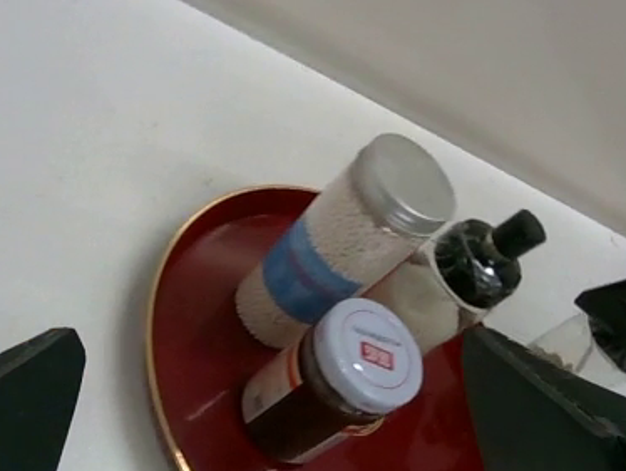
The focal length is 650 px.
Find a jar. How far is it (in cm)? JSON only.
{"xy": [338, 379], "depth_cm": 31.7}
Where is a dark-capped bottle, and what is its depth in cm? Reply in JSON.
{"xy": [481, 262], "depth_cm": 40.4}
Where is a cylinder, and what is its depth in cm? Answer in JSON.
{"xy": [345, 237], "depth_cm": 34.7}
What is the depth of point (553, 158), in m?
0.794
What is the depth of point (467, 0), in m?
0.627
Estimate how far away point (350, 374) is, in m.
0.316
